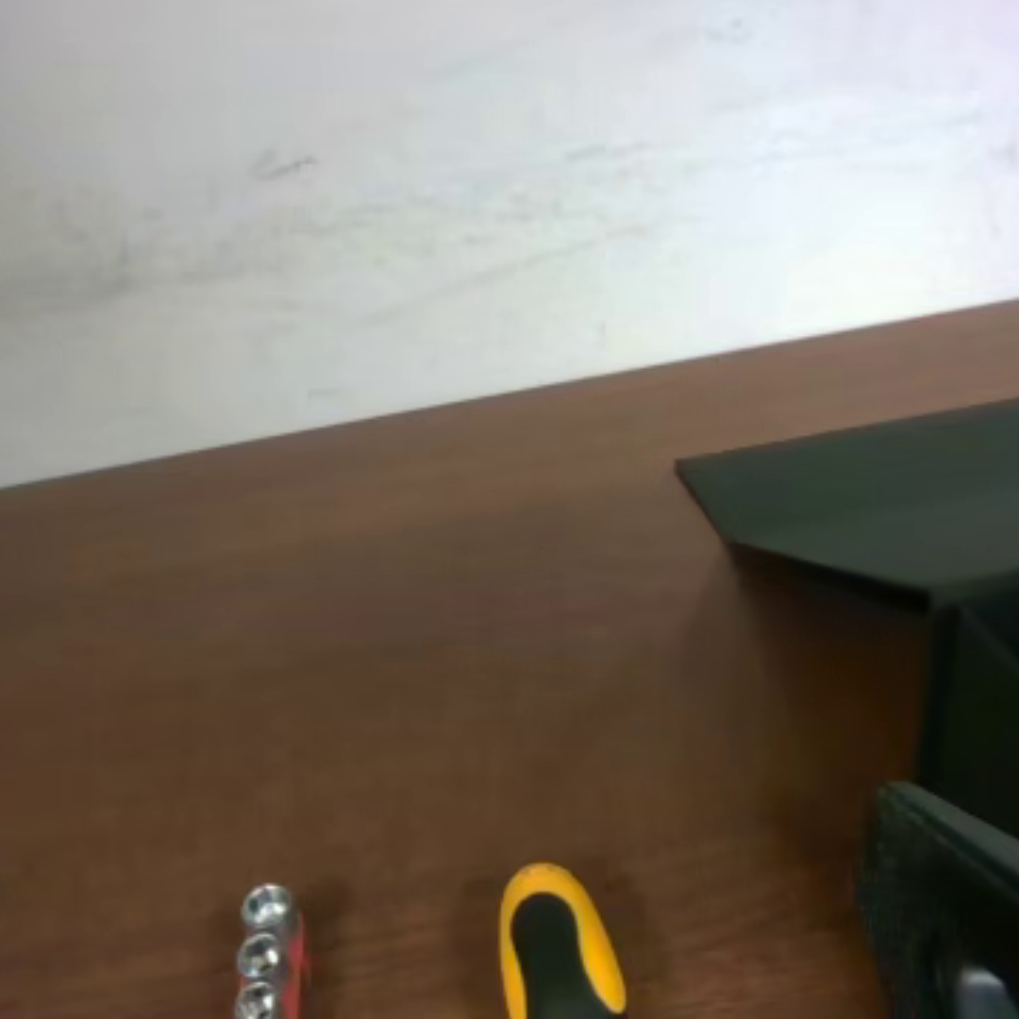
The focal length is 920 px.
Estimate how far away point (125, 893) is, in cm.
31.2
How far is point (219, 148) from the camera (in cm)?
54.4
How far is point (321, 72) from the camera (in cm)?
52.9
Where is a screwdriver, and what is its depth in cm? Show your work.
Position in the image: (559, 966)
Edges: (502, 941), (609, 941)
Size in the image = 609 - 502 = 107 px
Physical size ≈ 2.8 cm
Depth = focal length × physical size / size in the image = 920 × 2.8 / 107 = 24.1 cm
